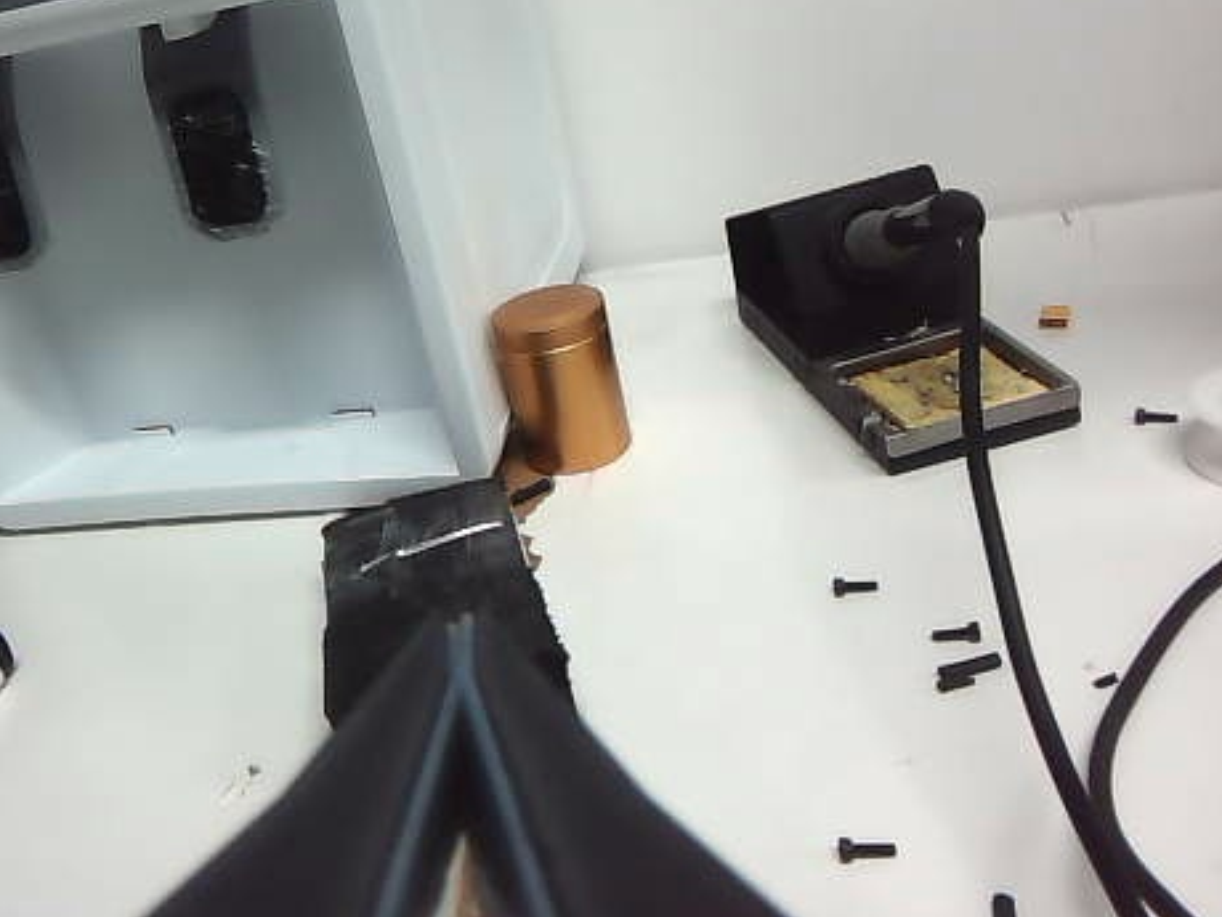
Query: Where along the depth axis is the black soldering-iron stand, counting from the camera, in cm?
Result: 48.6 cm
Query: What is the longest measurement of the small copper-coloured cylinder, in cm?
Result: 7.5 cm
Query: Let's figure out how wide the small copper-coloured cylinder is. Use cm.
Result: 4.4 cm
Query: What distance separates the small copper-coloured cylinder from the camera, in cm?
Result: 46.1 cm
